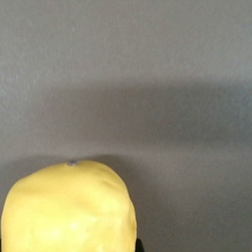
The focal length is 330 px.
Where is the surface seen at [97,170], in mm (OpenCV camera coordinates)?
(-12, 19, 138)

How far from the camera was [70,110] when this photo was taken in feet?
0.518

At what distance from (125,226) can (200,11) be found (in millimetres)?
102

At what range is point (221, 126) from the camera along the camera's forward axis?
0.163 metres

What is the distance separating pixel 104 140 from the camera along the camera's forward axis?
160mm

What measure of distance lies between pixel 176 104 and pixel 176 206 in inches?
1.93

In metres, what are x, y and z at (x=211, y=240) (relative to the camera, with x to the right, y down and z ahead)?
(0.042, 0.057, 0.166)

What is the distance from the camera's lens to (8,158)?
6.19 inches

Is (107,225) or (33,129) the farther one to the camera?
(33,129)

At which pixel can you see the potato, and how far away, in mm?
(68, 248), 120 mm

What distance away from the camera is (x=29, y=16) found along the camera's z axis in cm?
15.4

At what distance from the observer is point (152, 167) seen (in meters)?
0.162

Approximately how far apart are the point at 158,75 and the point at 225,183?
0.201 feet

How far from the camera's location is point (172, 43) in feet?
0.521

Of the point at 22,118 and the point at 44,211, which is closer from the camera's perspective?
the point at 44,211

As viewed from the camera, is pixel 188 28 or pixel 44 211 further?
pixel 188 28

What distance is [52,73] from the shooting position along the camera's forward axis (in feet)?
0.512
